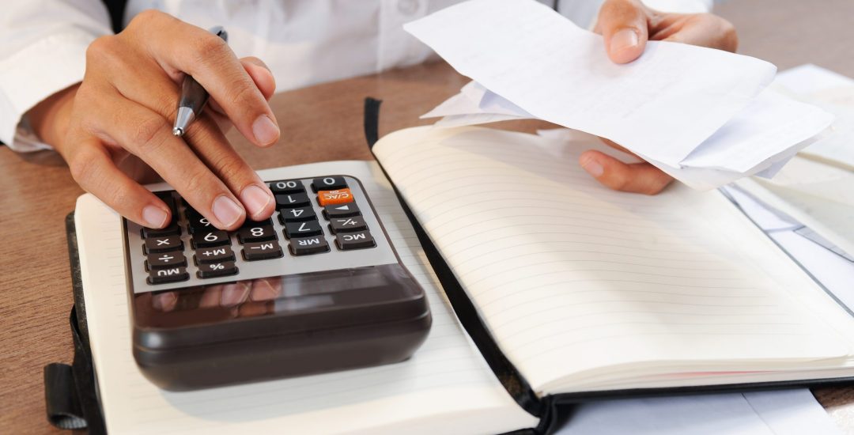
the black pen at 192,96-the calculator at 271,290 closer to camera: calculator
distance camera to point 700,58 (metres): 0.519
distance camera to point 311,117 (metres): 0.644
range to point 319,123 (metres): 0.635
depth at point 27,85 (metres): 0.617
